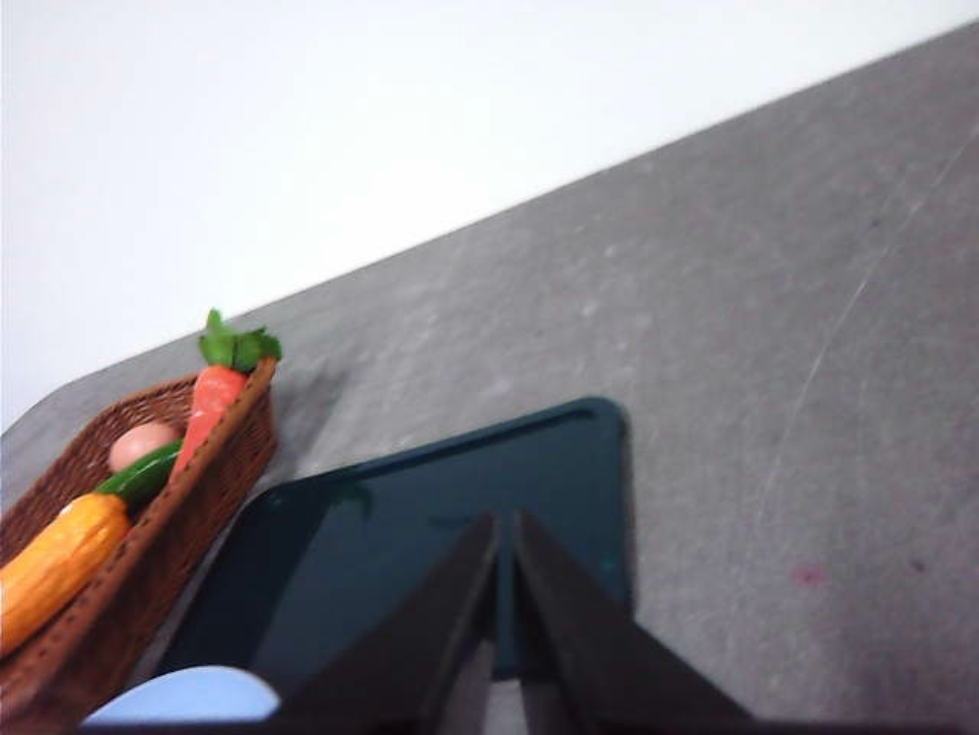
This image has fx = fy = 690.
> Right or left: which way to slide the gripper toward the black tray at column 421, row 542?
Left
